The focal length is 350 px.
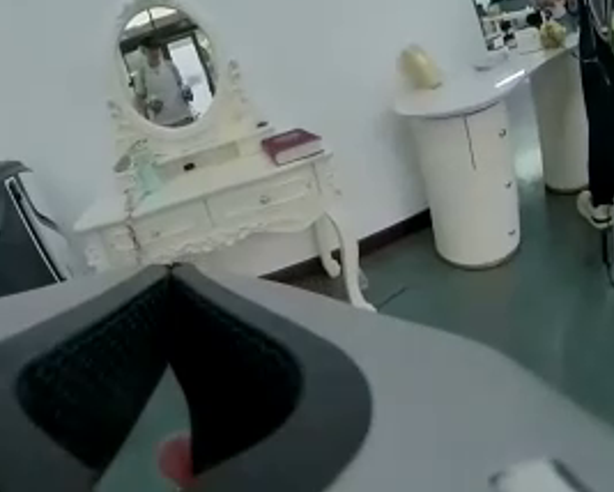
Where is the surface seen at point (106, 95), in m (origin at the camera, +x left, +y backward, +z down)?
(0.839, -1.223, -0.607)

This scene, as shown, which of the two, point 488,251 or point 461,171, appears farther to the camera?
point 488,251

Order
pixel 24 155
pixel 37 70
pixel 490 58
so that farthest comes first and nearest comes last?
pixel 490 58 → pixel 24 155 → pixel 37 70

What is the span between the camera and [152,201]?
3.894 feet

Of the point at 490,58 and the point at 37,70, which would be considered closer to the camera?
the point at 37,70

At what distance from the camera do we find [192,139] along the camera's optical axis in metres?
1.428

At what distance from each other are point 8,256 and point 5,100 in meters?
0.808

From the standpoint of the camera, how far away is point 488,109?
1298 mm

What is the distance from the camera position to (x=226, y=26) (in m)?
1.278

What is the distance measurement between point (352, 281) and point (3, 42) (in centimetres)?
184.7

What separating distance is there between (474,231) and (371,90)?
30.65 inches

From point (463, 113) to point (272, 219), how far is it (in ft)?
2.659

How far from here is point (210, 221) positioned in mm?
1229

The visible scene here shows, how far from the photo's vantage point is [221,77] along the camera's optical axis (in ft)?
4.469

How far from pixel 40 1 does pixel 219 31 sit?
857mm

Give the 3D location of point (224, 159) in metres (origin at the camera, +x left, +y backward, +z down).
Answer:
(0.341, -1.445, -0.355)

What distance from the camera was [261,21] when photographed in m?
1.322

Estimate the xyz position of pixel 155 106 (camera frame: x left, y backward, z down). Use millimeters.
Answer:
(648, -1346, -586)

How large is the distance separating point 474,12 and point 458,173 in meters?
1.021

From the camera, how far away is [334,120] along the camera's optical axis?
5.330 feet

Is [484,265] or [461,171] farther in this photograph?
[484,265]

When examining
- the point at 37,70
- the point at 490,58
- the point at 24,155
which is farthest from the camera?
the point at 490,58

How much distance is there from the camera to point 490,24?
423.4cm
